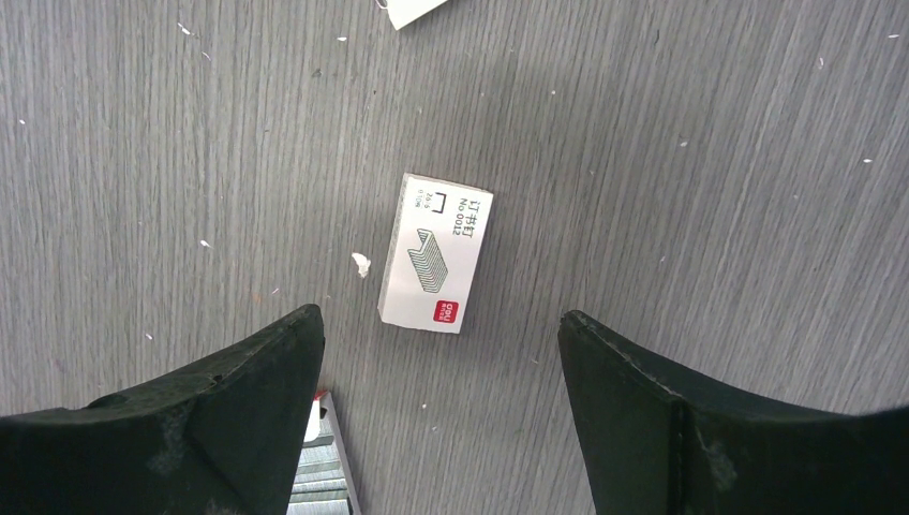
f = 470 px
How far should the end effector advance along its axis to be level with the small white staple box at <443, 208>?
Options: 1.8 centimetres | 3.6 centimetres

3.6 centimetres

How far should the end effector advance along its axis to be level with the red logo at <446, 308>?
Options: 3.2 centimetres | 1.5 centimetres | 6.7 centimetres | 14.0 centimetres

1.5 centimetres

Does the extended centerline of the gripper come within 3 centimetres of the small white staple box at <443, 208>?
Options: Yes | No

Yes

